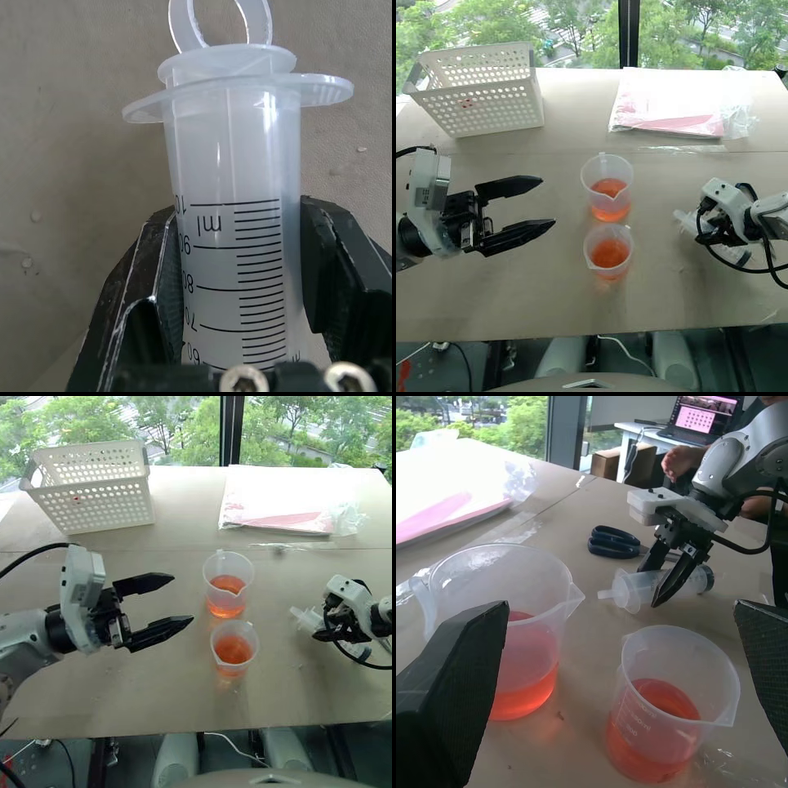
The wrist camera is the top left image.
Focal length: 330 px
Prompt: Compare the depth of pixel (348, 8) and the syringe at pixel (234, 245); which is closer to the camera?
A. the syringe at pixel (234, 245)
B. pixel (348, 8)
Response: A. the syringe at pixel (234, 245)

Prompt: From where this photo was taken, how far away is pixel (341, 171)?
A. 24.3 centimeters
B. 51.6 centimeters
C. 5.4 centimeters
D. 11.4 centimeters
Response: D. 11.4 centimeters

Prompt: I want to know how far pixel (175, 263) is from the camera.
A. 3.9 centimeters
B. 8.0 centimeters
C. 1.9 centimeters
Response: B. 8.0 centimeters

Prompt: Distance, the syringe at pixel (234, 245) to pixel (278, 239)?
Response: 1.0 centimeters

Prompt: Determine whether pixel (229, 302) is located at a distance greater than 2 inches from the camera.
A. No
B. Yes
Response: B. Yes

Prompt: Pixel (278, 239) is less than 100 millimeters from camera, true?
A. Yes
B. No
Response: A. Yes

